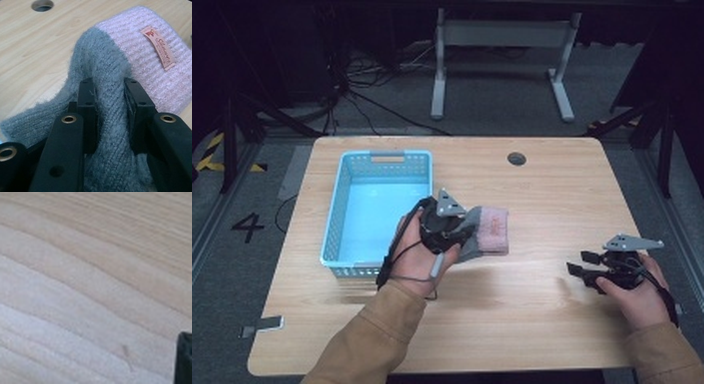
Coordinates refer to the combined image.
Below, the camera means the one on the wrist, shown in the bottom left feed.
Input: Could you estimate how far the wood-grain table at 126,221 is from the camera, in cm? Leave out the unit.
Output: 17.4
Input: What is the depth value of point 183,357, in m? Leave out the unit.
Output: 0.091
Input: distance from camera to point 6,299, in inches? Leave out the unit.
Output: 5.9
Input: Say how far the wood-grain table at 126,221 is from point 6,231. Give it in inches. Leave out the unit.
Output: 1.9
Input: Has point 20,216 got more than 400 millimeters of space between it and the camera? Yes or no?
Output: No.
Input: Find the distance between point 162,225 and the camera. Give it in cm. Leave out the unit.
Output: 17.3
